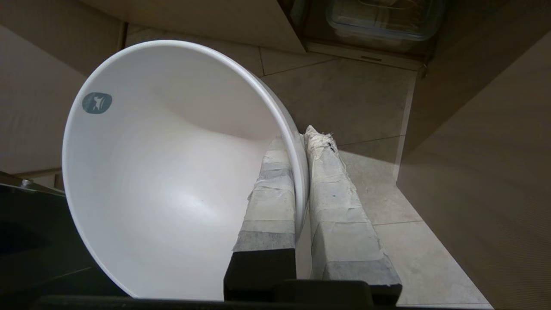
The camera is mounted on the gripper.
farther from viewpoint the surface at (x=473, y=296) vs the surface at (x=524, y=24) ... surface at (x=473, y=296)
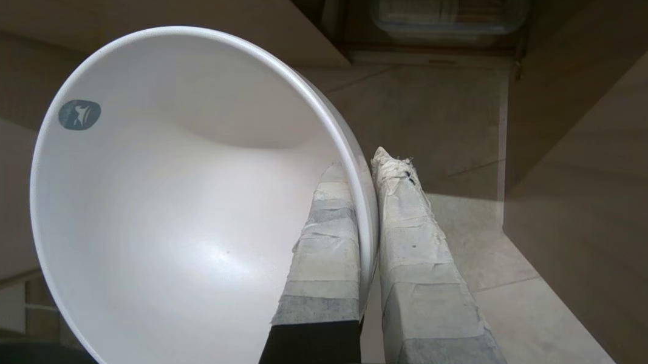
farther from viewpoint the tiled floor near (x=526, y=310) vs the surface at (x=199, y=247) ... tiled floor near (x=526, y=310)
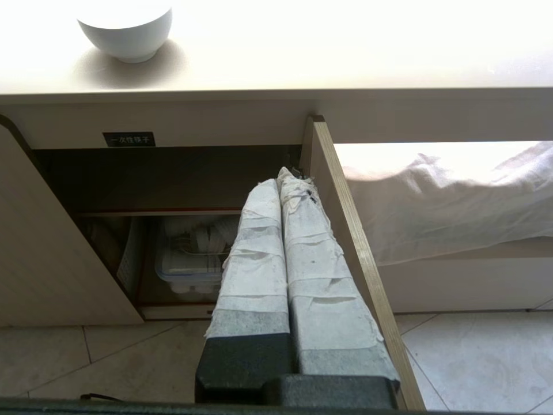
farther from viewpoint the surface at (x=546, y=135) vs the tiled floor near (x=52, y=357) ... tiled floor near (x=52, y=357)
